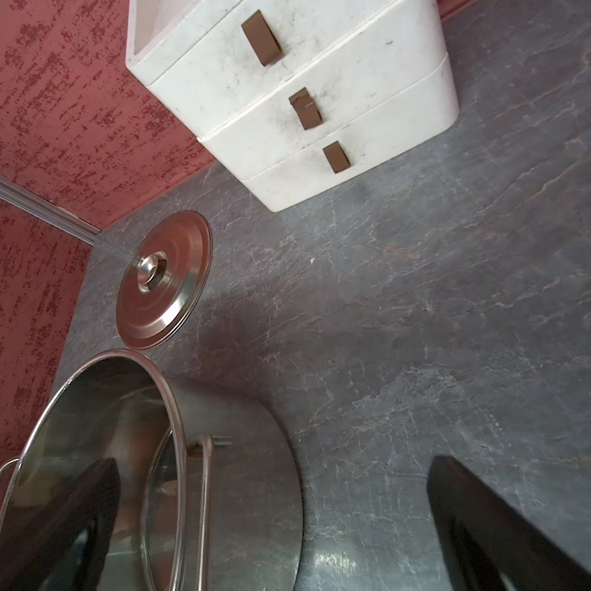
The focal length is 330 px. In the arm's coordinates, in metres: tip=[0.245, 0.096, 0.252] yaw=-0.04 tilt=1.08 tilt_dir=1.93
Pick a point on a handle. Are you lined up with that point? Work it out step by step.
Handle: pixel (210, 442)
Going straight down, the gripper lands at: (445, 480)
Error right in the image ≈ -0.122 m
Error up in the image ≈ 0.021 m
Image right, in the arm's axes = (cos(yaw), sin(yaw)) = (cos(-0.04), sin(-0.04)) = (0.999, -0.040)
Image up, in the arm's axes = (-sin(yaw), cos(yaw)) = (0.040, 0.999)
Move = error right * image right + error up * image up = -0.122 * (0.999, -0.040) + 0.021 * (0.040, 0.999) = (-0.121, 0.026) m
Target = tip + move = (0.245, 0.096) + (-0.121, 0.026) = (0.124, 0.122) m
Length of the move = sqrt((-0.121)^2 + 0.026^2) = 0.124 m
Lined up (within 0.02 m)? 0.124 >= 0.02, so no
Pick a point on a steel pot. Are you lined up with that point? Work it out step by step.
Steel pot: pixel (118, 421)
Going straight down, the gripper lands at: (445, 480)
Error right in the image ≈ -0.330 m
Error up in the image ≈ 0.054 m
Image right, in the arm's axes = (cos(yaw), sin(yaw)) = (cos(-0.04), sin(-0.04)) = (0.999, -0.040)
Image up, in the arm's axes = (-sin(yaw), cos(yaw)) = (0.040, 0.999)
Move = error right * image right + error up * image up = -0.330 * (0.999, -0.040) + 0.054 * (0.040, 0.999) = (-0.328, 0.067) m
Target = tip + move = (0.245, 0.096) + (-0.328, 0.067) = (-0.083, 0.163) m
Length of the move = sqrt((-0.328)^2 + 0.067^2) = 0.335 m
Lined up (within 0.02 m)? 0.335 >= 0.02, so no
